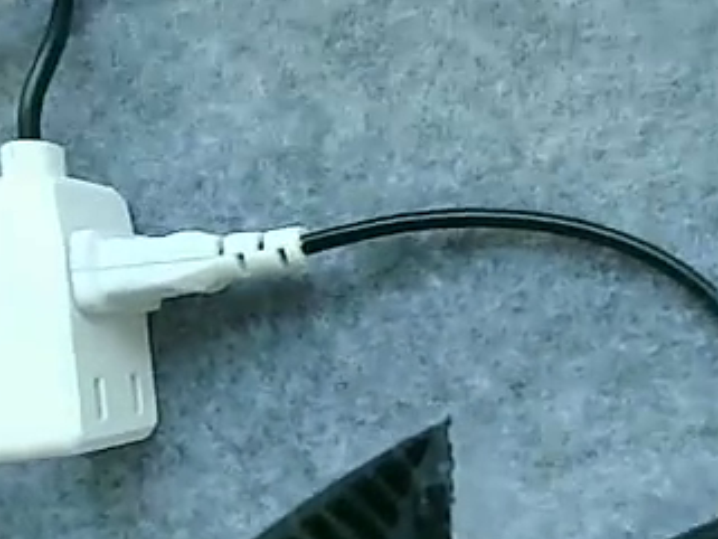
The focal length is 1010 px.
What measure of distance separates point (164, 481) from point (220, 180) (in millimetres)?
60

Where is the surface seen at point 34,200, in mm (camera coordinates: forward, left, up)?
(186, 55, 12)

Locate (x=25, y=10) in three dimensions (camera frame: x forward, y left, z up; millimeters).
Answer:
(223, 67, 53)

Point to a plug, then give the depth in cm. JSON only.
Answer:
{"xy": [177, 258], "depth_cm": 18.1}

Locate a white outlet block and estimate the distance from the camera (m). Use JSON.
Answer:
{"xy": [50, 318], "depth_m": 0.182}

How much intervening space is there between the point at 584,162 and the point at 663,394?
0.141 feet

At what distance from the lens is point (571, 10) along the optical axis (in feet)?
0.586

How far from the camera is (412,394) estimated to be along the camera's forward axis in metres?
0.184

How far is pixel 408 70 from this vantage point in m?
0.190

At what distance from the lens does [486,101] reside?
7.22 inches

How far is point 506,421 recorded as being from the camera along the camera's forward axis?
17.7 centimetres

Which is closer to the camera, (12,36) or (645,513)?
(645,513)

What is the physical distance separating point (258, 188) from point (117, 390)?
0.046 m

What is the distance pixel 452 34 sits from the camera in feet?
0.614

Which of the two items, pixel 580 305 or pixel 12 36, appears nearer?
pixel 580 305

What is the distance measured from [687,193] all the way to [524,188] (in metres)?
0.029

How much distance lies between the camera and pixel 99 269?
0.182m

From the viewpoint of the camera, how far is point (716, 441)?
16.3 cm
